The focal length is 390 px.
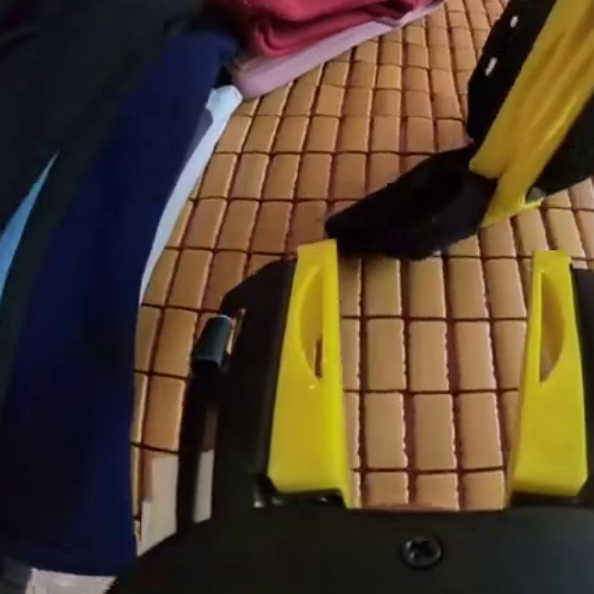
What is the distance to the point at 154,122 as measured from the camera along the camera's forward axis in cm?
19.6

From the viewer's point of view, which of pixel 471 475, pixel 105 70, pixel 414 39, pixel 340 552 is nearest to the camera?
pixel 340 552

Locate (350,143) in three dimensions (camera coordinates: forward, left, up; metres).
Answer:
(0.276, -0.035, 0.112)

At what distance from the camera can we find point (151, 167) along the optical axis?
0.202 m

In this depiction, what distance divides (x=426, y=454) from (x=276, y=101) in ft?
0.932

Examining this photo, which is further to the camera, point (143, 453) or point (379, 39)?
point (379, 39)

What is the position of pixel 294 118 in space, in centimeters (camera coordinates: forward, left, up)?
(29.8, 0.8, 13.9)

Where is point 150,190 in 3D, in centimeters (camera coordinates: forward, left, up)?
(20.4, 8.0, 5.2)

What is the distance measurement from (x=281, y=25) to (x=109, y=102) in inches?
6.14

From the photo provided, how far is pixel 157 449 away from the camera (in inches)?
8.69

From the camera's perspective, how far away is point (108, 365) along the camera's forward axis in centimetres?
19.9

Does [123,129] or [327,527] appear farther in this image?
[123,129]

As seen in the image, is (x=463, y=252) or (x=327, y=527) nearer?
(x=327, y=527)

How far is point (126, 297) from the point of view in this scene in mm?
203

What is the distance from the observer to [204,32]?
20.6 cm

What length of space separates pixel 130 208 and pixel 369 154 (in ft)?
0.546

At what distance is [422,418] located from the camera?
0.199m

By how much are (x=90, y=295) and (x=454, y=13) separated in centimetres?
43.8

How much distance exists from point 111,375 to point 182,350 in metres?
0.049

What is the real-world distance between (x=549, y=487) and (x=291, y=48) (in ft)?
1.045

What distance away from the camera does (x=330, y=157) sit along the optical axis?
0.274 metres

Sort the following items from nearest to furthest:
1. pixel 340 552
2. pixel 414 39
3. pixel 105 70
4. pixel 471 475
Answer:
pixel 340 552 → pixel 105 70 → pixel 471 475 → pixel 414 39

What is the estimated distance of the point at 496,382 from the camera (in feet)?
0.644
